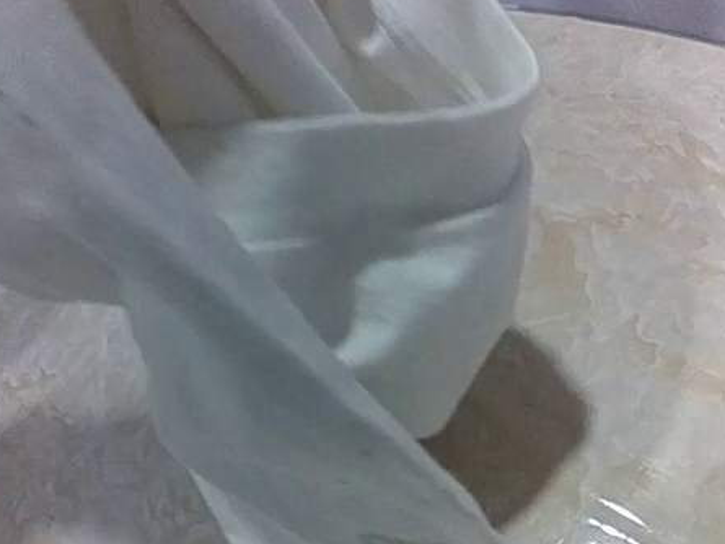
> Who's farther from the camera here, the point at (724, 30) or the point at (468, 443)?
point at (724, 30)
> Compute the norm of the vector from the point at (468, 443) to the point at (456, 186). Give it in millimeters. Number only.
129
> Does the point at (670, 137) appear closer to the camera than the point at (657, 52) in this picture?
yes
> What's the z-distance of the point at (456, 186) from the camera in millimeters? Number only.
105
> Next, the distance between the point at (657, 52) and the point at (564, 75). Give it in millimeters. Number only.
67
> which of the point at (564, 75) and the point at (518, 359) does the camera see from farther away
point at (564, 75)
